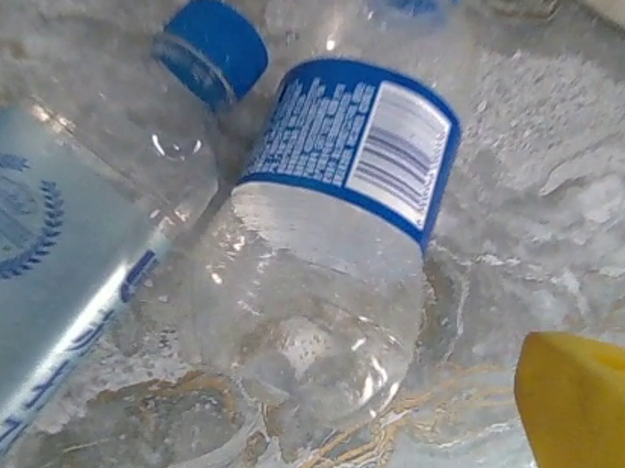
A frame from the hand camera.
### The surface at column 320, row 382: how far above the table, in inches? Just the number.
2.2

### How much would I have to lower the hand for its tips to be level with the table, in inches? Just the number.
3.9

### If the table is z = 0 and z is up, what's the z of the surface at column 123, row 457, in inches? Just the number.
0.0

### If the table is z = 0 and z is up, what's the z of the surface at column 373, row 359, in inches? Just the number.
2.2

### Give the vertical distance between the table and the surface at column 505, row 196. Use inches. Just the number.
0.0

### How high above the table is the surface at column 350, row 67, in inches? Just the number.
2.1

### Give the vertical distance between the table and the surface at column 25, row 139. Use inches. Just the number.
2.2

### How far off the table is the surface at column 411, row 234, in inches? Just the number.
2.3

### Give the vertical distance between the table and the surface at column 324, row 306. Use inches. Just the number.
2.2

